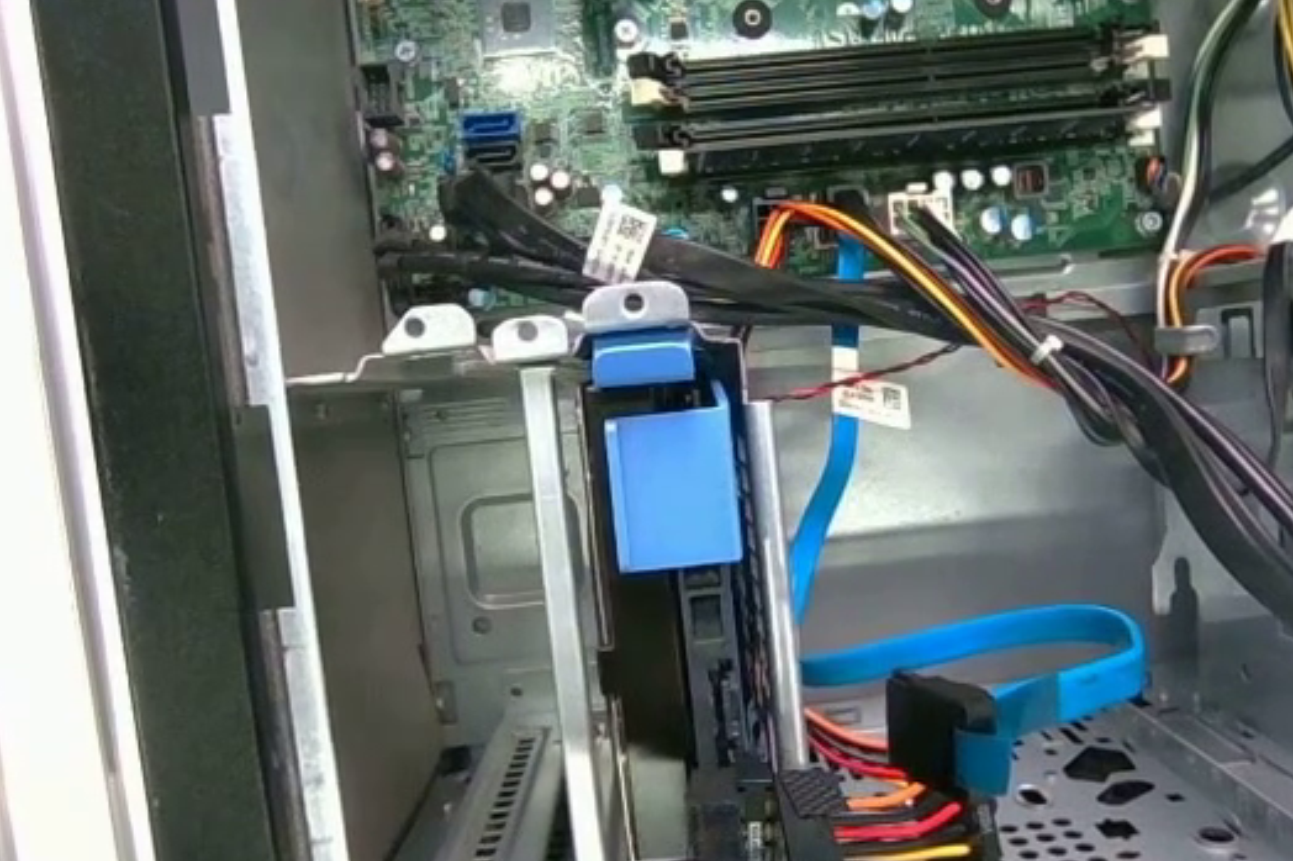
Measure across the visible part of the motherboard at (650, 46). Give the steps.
Physical span ≈ 24.0 cm
Opposite edges: (356, 46), (1163, 46)
Span in the image = 1163 - 356 = 807 px
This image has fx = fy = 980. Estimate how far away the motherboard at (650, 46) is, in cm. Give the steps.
Distance from the camera = focal length × physical span / span in the image = 980 × 24.0 / 807 = 29.1 cm
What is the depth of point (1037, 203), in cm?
30.4
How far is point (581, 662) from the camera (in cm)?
16.8
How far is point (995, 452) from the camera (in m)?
0.328
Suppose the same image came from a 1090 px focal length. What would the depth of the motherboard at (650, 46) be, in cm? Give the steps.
Distance from the camera = focal length × physical span / span in the image = 1090 × 24.0 / 807 = 32.4 cm
